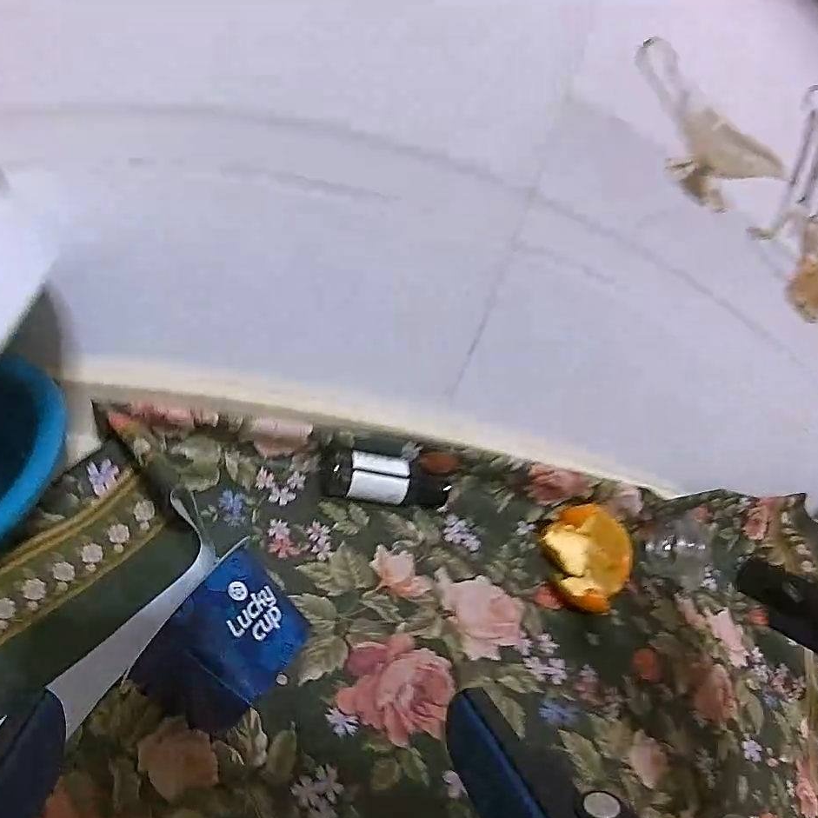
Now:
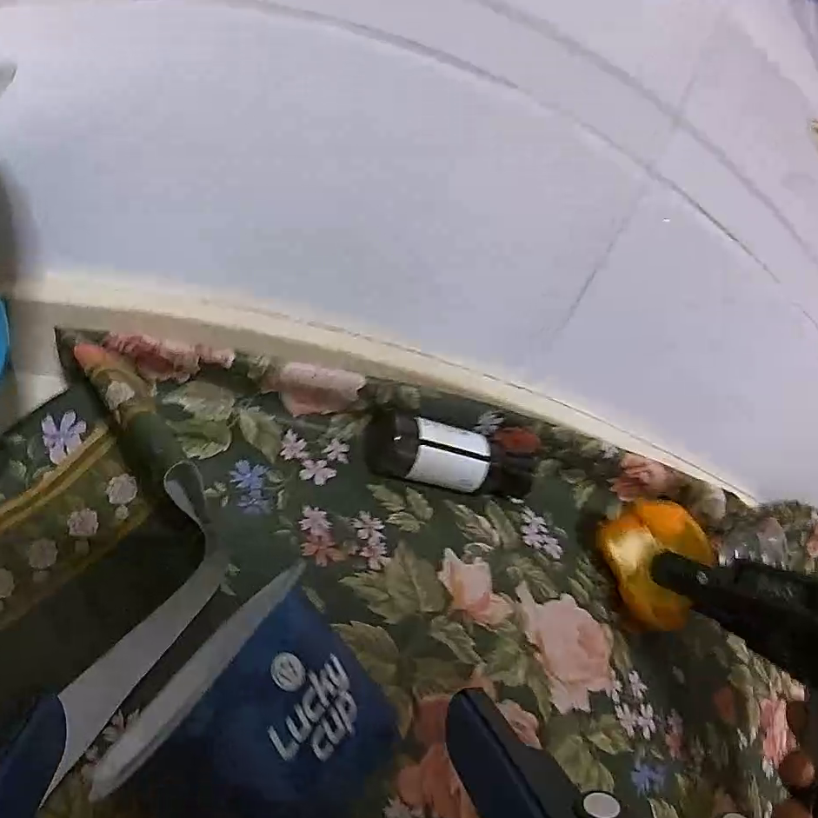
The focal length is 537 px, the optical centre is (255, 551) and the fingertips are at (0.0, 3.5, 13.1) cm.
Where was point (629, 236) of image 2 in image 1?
[505, 297]
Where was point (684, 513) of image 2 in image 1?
[600, 510]
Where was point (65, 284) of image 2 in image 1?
[97, 369]
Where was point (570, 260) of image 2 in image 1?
[459, 323]
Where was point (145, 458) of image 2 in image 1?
[159, 488]
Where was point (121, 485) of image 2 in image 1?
[143, 508]
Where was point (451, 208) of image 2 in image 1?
[363, 297]
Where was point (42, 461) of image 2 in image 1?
[88, 493]
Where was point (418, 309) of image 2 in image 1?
[348, 373]
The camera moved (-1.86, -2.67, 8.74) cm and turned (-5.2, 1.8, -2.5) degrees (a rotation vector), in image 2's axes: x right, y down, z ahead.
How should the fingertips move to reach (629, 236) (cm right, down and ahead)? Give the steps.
Same point in image 1: (505, 297)
Lens distortion: too large to triangulate
Depth: about 15.4 cm
Right of the camera: about 15.8 cm
Down from the camera: about -13.3 cm
Offset = (right, down, depth) - fingertips = (15.8, -13.3, 15.4) - (0.0, 3.5, 13.1) = (15.8, -16.8, 2.3) cm
Between the fingers? no
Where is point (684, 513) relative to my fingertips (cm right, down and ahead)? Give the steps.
Same point in image 1: (600, 510)
Lens distortion: too large to triangulate
Depth: about 22.9 cm
Right of the camera: about 24.1 cm
Down from the camera: about -2.2 cm
Offset = (right, down, depth) - fingertips = (24.1, -2.2, 22.9) - (0.0, 3.5, 13.1) = (24.1, -5.7, 9.8) cm
Between the fingers? no
